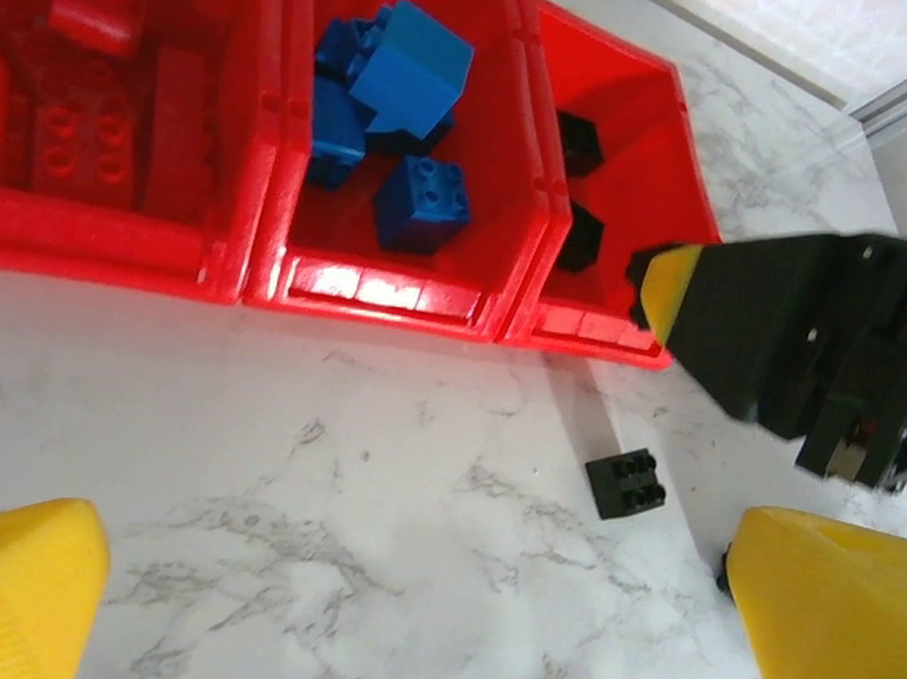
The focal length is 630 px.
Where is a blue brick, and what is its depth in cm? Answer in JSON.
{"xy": [408, 70], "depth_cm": 25.0}
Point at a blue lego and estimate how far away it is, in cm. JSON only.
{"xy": [422, 205], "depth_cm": 28.8}
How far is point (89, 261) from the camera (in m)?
0.217
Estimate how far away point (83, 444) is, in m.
0.227
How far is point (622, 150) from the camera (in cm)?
39.1
